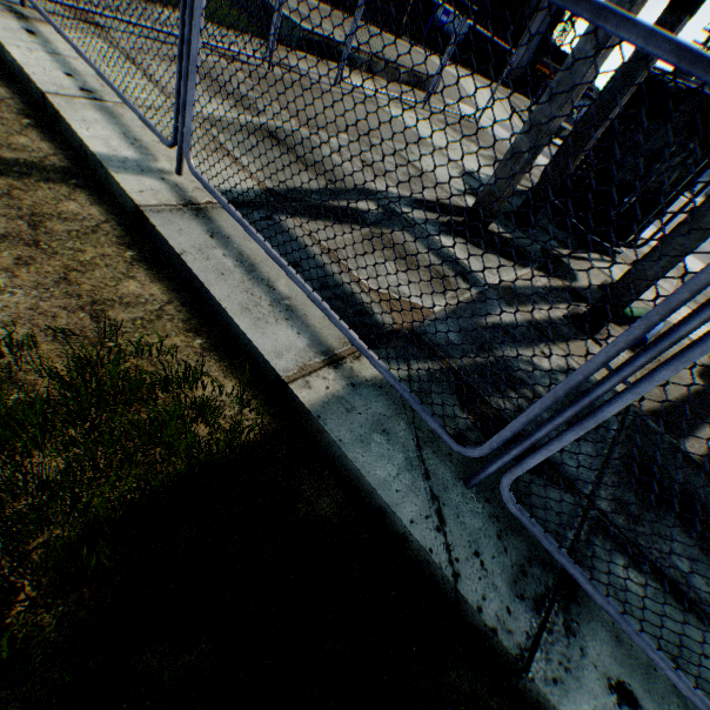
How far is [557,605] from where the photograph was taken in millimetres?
2152

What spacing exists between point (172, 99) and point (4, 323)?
394 cm

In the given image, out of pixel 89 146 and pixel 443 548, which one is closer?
pixel 443 548

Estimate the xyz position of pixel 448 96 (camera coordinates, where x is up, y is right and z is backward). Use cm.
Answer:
(1041, 378, -1536)

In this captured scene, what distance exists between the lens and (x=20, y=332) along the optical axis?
2.19 m

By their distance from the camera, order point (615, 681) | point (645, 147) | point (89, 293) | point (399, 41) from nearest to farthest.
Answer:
point (615, 681) < point (89, 293) < point (645, 147) < point (399, 41)

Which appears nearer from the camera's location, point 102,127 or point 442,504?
point 442,504

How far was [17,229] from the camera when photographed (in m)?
2.67

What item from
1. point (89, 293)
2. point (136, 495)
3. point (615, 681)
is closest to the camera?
point (136, 495)

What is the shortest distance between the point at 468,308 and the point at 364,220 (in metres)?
1.66

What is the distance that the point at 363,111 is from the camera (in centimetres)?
830

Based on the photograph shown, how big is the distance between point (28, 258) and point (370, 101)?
9.02 m

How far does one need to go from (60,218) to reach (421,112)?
1088 centimetres

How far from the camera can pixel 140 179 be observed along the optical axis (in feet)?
11.0

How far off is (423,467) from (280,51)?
411 inches

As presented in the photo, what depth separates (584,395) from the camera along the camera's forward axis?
5.94 feet

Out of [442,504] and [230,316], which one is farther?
[230,316]

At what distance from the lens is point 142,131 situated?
3928mm

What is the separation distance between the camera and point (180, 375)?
7.30 ft

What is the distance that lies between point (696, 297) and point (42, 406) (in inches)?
484

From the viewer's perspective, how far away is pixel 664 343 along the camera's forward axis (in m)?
1.54

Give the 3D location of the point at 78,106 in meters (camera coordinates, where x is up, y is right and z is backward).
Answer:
(2.44, -2.72, -3.75)

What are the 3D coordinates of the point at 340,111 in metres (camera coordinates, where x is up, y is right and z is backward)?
(4.82, -0.29, -7.53)
